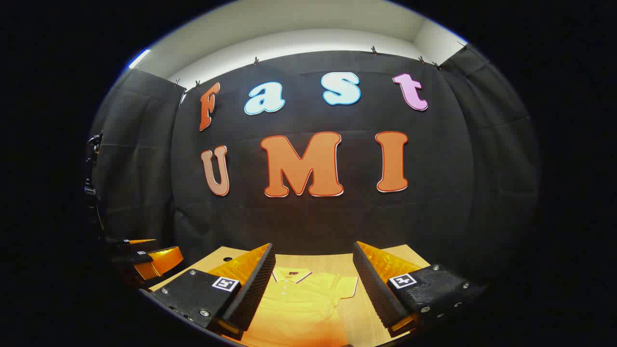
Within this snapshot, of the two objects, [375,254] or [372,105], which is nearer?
[375,254]

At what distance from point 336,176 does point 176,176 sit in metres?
1.025

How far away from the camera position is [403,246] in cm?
67.4

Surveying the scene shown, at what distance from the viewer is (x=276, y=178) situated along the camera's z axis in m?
0.699

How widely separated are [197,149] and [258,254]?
922 mm

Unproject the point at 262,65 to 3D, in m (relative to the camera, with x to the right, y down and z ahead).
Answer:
(-0.277, -0.763, 0.659)

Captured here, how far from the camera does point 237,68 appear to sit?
0.671m

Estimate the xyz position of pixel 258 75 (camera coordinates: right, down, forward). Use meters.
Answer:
(-0.295, -0.671, 0.673)

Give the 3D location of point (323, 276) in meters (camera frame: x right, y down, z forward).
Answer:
(0.059, 0.470, 0.524)

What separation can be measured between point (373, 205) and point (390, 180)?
156 mm

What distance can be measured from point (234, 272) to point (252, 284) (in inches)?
0.78

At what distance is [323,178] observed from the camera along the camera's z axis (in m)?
0.680

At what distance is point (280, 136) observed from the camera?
0.676 metres

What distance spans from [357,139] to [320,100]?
0.921 feet

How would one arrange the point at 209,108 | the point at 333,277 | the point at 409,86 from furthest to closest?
the point at 209,108, the point at 409,86, the point at 333,277

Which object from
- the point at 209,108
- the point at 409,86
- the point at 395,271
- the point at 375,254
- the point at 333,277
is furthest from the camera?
the point at 209,108

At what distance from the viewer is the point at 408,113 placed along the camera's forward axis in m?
0.614

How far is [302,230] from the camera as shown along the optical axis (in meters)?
0.727

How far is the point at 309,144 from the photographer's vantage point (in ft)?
2.195

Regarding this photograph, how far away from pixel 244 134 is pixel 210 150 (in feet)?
0.796

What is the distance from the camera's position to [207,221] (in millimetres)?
774

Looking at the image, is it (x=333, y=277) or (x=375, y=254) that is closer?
(x=375, y=254)
